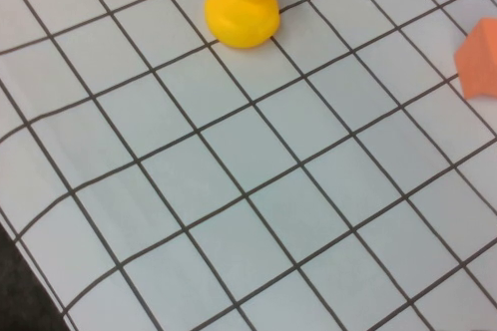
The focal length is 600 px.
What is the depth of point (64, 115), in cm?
33.9
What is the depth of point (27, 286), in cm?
117.5
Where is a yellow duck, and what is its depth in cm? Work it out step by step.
Position in the image: (241, 5)
Edges: (205, 5), (277, 5)
Size in pixels = 277 - 205 = 72 px
Actual size ≈ 4.4 cm
Depth = focal length · actual size / size in pixels = 600 · 4.4 / 72 = 36.7 cm
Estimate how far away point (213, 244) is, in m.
0.317
